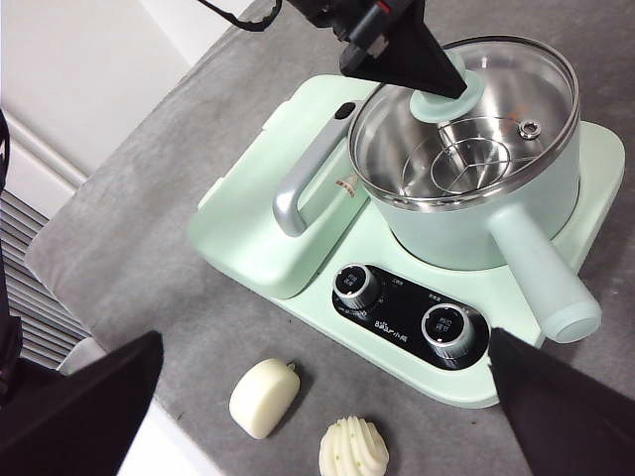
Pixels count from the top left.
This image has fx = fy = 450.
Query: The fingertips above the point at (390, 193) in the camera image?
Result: No.
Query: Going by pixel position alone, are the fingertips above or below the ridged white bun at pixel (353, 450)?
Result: In the picture, the fingertips are above the ridged white bun at pixel (353, 450).
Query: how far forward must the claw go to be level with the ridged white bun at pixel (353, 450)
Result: Close to 148 mm.
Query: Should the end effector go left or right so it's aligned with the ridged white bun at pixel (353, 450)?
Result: Easy: right.
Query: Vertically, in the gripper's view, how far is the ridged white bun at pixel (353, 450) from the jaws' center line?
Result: That's 196 mm down, gripper frame.
